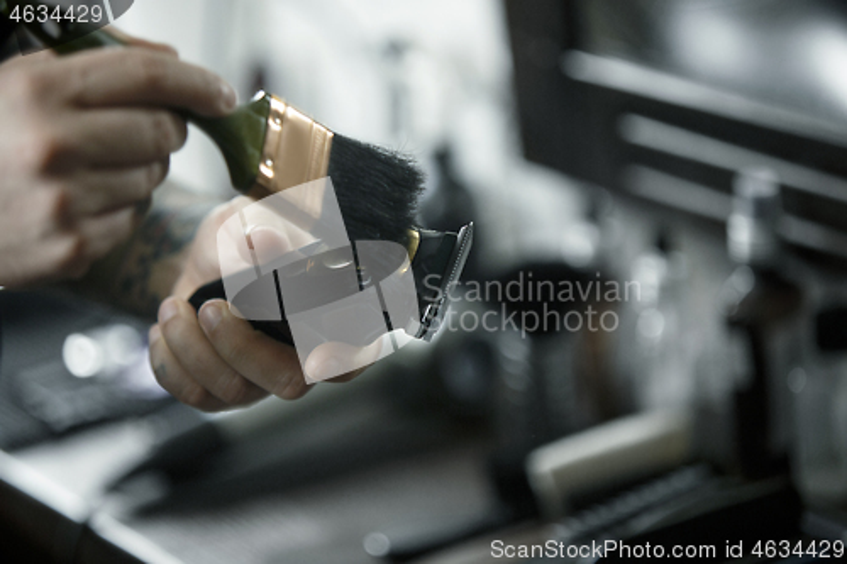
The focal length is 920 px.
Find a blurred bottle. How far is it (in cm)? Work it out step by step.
Pixel: (758, 322)
Endpoints: (754, 475), (758, 170)
Size in pixels = √((758 - 754)² + (475 - 170)²) = 305 px
True size ≈ 19.0 cm
Distance from the camera = focal length × true size / size in pixels = 920 × 19.0 / 305 = 57.3 cm
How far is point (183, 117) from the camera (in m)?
0.30
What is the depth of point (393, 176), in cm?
28.8
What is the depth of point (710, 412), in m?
0.62
